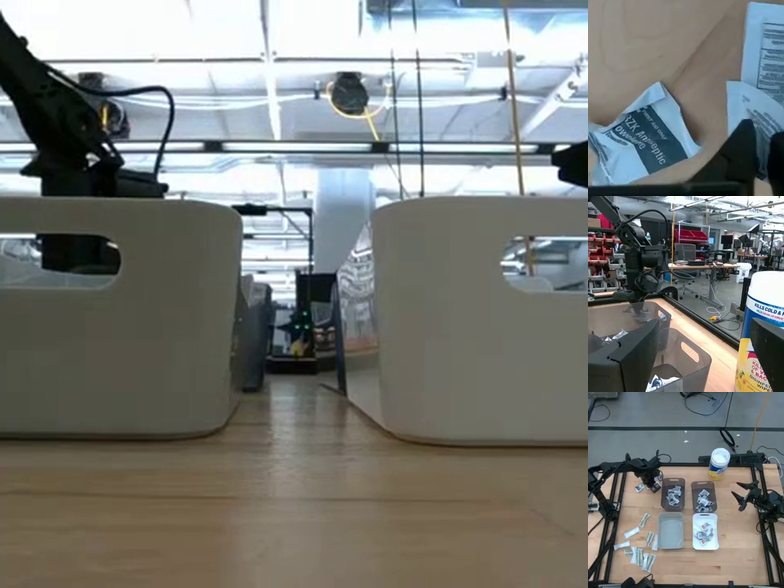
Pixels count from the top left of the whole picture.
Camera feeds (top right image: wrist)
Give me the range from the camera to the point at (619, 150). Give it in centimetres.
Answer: 12.6 centimetres
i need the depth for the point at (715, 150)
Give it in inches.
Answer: 4.9 inches
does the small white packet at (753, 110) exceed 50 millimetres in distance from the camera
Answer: Yes
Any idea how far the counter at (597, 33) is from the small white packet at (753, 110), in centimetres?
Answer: 7.4 centimetres
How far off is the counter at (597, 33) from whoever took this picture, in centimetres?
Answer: 11.7 centimetres
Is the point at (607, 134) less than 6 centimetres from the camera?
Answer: No
